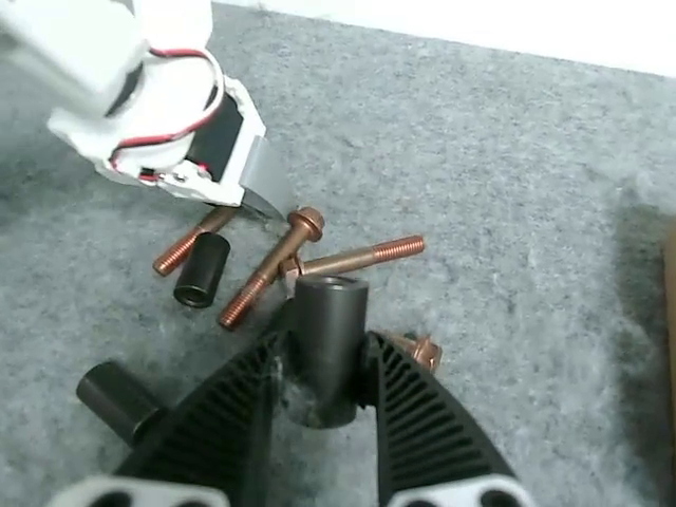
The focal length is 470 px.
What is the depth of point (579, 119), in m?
0.342
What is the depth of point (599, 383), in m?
0.204
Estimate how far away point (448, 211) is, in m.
0.271
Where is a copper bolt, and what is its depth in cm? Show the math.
Pixel: (306, 221)
Endpoints: (219, 314), (318, 211)
Size in pixels = √((318 - 219)² + (314 - 211)²) = 143 px
Physical size ≈ 7.3 cm
Distance = focal length · physical size / size in pixels = 470 · 7.3 / 143 = 24.0 cm
